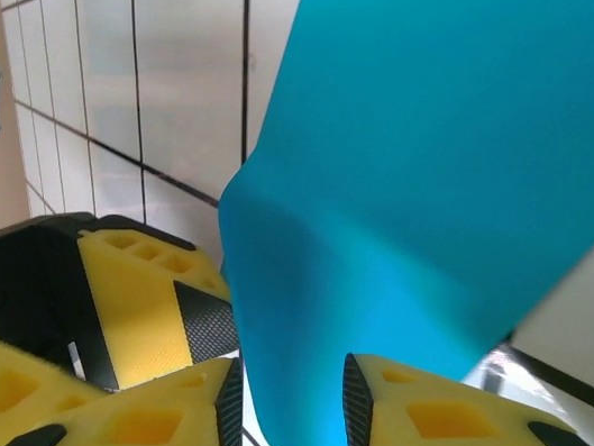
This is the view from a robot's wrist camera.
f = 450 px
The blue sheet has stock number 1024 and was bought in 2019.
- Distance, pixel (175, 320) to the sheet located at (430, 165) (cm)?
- About 9.0 cm apart.
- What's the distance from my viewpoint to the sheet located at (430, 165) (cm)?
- Roughly 10.2 cm from the viewpoint.
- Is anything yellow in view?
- Yes, there are yellow parts on the gripper.
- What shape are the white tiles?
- The white tiles are rectangular.
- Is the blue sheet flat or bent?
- Bent
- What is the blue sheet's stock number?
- The blue sheet's stock number is 1024.
